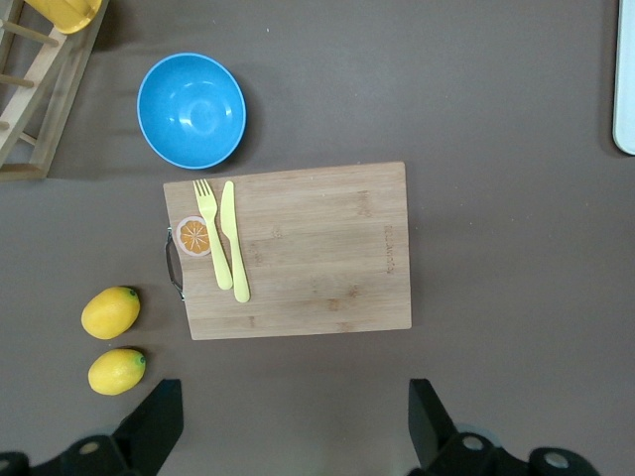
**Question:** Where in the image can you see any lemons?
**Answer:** column 112, row 312

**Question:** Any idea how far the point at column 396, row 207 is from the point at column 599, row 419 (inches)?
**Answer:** roughly 18.0 in

